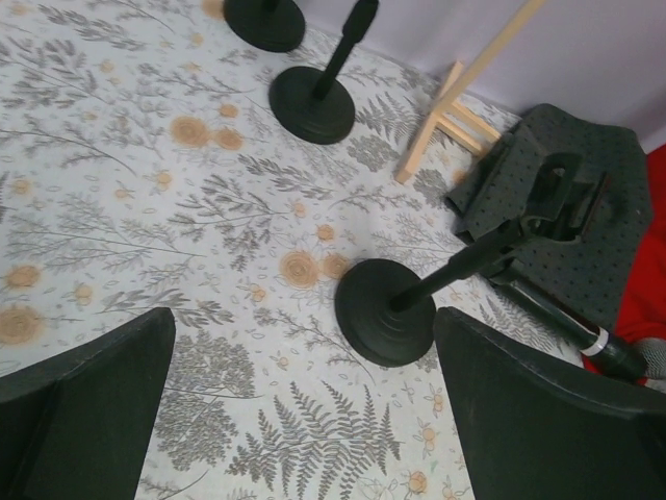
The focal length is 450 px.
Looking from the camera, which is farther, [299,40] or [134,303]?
[299,40]

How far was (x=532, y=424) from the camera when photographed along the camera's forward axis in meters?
0.086

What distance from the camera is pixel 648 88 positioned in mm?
722

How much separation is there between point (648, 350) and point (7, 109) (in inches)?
29.05

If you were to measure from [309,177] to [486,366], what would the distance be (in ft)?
1.345

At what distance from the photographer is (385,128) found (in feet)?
1.927

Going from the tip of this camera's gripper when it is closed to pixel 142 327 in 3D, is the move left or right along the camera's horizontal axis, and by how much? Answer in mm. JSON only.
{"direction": "left", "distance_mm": 43}

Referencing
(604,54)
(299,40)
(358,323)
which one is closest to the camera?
(358,323)

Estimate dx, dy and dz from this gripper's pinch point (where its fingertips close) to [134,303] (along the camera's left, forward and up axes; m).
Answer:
(0.155, 0.213, -0.024)

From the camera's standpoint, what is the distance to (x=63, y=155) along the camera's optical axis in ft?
1.279

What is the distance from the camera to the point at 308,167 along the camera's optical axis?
50.4 cm

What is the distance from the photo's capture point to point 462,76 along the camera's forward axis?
0.557m

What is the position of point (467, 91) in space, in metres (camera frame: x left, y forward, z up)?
(-0.218, 0.735, 0.257)

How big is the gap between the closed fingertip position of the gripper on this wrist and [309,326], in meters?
0.277

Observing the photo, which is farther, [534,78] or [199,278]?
[534,78]

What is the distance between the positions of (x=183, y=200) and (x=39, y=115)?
150 mm

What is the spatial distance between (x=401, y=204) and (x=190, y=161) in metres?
0.246

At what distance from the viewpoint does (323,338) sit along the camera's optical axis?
1.384 ft

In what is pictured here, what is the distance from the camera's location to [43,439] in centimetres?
7.3

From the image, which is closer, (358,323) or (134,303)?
(134,303)

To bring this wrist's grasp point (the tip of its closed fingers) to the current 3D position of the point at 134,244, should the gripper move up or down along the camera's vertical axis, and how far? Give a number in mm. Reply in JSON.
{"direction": "up", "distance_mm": 25}

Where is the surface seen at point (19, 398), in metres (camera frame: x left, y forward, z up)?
(0.051, 0.069, -0.024)

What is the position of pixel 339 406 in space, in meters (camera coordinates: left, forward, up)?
(-0.006, 0.399, -0.140)

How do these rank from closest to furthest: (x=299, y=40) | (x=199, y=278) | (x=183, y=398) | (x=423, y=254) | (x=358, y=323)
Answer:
(x=183, y=398), (x=199, y=278), (x=358, y=323), (x=423, y=254), (x=299, y=40)

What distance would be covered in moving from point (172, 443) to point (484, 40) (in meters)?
0.652

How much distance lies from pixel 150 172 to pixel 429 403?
35.0 cm

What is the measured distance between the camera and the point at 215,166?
453 mm
